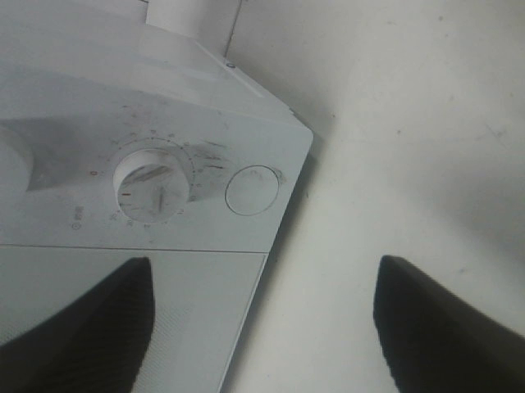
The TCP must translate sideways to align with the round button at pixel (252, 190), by 4mm left.
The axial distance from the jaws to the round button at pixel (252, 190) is 133mm.
